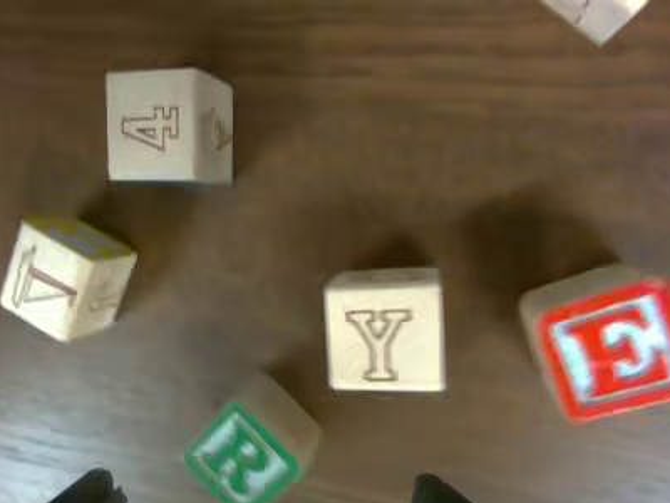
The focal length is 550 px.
Q: Does a tool sliding straight from the red-marked block near 605,329 to the green block near 237,458 move toward the image's right edge?
A: no
Q: To slide the red-marked block near 605,329 toward the centre of the photo, which side of it should you push on, left or right?
A: right
